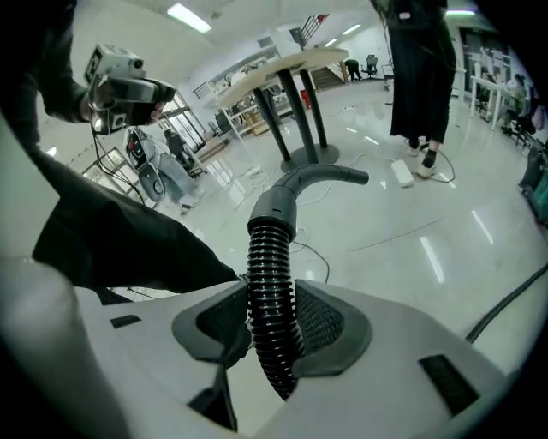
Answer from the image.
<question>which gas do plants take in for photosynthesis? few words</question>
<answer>Carbon dioxide</answer>
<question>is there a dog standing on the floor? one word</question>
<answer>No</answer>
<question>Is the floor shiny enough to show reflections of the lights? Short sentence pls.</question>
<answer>Yes, the floor shows bright reflections of the lights.</answer>
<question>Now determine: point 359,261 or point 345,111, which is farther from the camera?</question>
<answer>point 345,111</answer>
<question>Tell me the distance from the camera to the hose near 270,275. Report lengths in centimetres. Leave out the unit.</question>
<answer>10.8</answer>
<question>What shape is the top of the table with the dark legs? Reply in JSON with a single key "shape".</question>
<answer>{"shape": "round"}</answer>
